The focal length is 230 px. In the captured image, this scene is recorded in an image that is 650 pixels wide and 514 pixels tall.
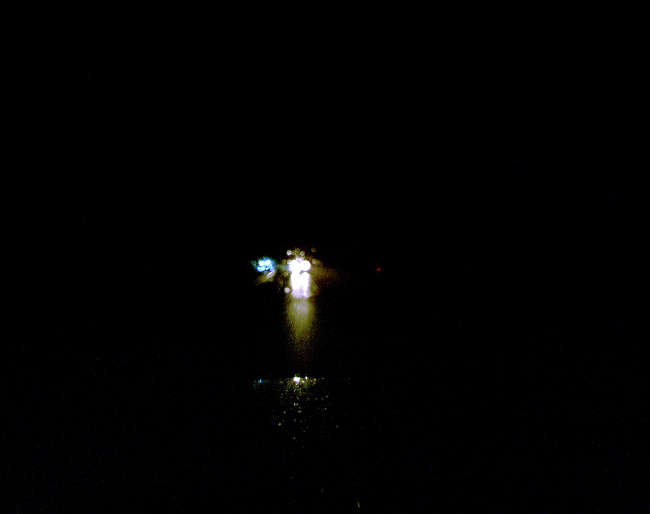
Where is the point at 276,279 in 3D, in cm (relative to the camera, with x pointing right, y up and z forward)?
(-391, -154, 1779)

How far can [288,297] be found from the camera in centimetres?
1025

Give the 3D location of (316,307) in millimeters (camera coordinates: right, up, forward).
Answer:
(-352, -1650, 7833)

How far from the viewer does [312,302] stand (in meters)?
8.82

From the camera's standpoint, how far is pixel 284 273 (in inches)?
1007

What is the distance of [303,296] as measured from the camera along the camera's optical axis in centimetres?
1041

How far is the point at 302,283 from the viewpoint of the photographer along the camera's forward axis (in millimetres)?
15314

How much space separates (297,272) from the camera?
28.0 meters

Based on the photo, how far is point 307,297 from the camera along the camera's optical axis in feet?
32.9

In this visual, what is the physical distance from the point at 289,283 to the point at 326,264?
1111 inches

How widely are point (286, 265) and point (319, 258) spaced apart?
475 inches

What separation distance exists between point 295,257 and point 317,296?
165ft

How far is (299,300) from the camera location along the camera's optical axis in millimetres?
9152

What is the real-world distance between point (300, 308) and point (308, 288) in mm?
4620

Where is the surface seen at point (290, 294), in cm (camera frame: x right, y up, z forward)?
(-172, -167, 1092)

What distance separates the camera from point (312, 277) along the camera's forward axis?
64.6 feet
